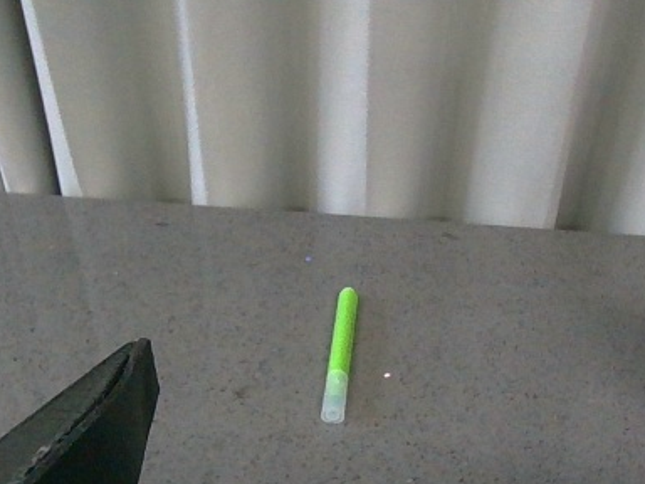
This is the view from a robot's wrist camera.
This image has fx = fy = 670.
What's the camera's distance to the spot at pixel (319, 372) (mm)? 488 mm.
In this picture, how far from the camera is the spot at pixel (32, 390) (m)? 0.472 m.
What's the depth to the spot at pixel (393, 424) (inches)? 17.6 in.
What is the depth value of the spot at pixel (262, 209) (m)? 0.693 m.
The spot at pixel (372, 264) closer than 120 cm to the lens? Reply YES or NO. YES.
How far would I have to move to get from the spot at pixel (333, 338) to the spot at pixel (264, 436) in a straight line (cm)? 9.9 cm.
